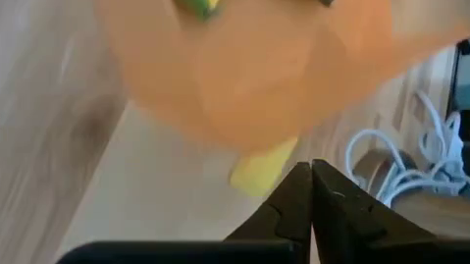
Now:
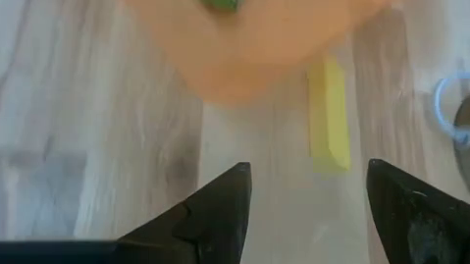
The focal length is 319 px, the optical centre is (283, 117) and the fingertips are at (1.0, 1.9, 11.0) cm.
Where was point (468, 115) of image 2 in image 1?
[367, 168]
